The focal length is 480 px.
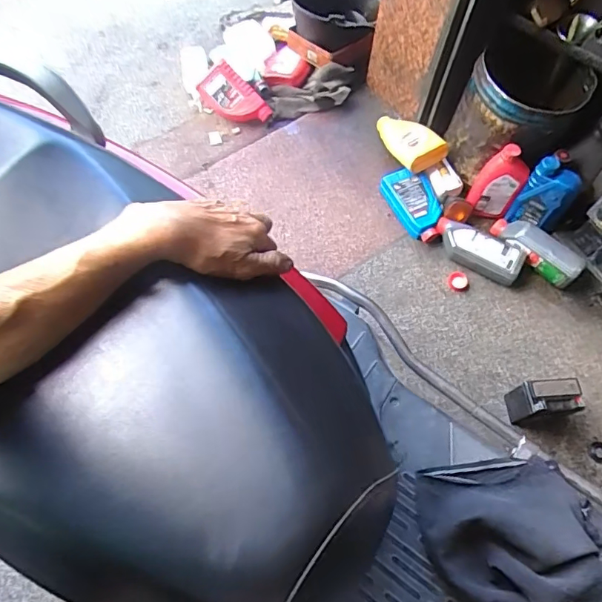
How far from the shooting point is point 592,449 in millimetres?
1065

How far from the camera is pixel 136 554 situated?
0.33 m

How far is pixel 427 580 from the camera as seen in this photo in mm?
610

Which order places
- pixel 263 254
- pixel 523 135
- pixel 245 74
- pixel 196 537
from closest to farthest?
pixel 196 537 → pixel 263 254 → pixel 523 135 → pixel 245 74

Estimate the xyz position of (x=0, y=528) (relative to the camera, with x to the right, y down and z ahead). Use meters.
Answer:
(-0.236, 0.179, 0.379)

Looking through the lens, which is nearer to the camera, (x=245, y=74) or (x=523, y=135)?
(x=523, y=135)

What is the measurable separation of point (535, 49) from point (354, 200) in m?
0.55

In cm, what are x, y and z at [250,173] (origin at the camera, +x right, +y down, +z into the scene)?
(-14.6, -36.7, 138.6)

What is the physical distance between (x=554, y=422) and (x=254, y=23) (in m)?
1.44

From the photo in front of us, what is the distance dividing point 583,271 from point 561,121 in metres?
0.36

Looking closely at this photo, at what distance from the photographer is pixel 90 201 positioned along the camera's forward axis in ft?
1.38

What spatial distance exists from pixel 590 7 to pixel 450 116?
1.354 ft

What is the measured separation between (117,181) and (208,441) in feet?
0.84

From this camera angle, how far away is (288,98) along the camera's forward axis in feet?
4.79

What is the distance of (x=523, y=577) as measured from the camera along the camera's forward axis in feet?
1.87

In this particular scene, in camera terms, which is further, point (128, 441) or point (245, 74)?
point (245, 74)

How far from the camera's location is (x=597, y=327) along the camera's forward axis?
3.873 ft

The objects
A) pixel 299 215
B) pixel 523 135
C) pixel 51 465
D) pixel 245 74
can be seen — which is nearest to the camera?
pixel 51 465

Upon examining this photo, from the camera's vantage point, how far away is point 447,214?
1.28 metres

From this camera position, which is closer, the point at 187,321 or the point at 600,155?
the point at 187,321

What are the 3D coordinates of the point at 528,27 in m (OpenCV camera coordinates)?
(0.512, -0.617, 1.089)

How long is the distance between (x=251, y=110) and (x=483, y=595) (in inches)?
51.77

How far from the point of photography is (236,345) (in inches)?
14.22
